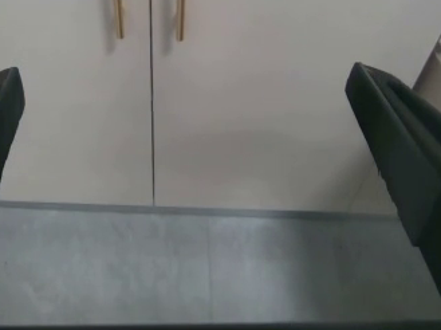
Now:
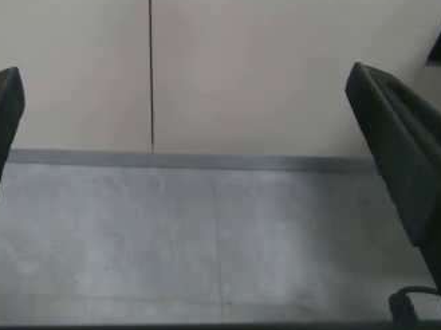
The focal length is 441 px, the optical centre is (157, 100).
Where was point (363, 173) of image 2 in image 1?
[339, 221]
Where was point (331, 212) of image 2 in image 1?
[311, 256]
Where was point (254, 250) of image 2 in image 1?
[242, 291]
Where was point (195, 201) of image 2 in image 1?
[191, 246]
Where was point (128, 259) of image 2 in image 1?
[132, 300]
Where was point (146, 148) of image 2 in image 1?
[148, 202]
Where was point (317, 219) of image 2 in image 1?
[298, 262]
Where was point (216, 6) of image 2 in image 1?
[207, 103]
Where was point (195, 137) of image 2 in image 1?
[190, 196]
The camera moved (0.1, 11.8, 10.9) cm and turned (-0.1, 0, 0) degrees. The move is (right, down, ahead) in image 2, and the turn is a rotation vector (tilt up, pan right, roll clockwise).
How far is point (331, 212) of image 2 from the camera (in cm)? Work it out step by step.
In image 1: (311, 256)
Lens distortion: small
With the camera's turn undone = (311, 256) rotated by (0.1, 0, 0) degrees = (311, 255)
Parallax in y = 255 - 212 = 43 px
Pixels from centre = 255 - 100 = 155 px
Depth = (focal length × move down - pixels from centre × move ahead) / parallax = (441 × 11.8 - 155 × 10.9) / 43 = (5203.8 - 1689.5) / 43 = 3514.3 / 43 = 81.7 cm
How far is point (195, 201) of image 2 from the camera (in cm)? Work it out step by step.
In image 1: (191, 246)
Lens distortion: small
With the camera's turn undone = (191, 246) rotated by (0.1, 0, 0) degrees = (191, 245)
Parallax in y = 245 - 201 = 44 px
Pixels from centre = 245 - 100 = 145 px
Depth = (focal length × move down - pixels from centre × move ahead) / parallax = (441 × 11.8 - 145 × 10.9) / 44 = (5203.8 - 1580.5) / 44 = 3623.3 / 44 = 82.3 cm
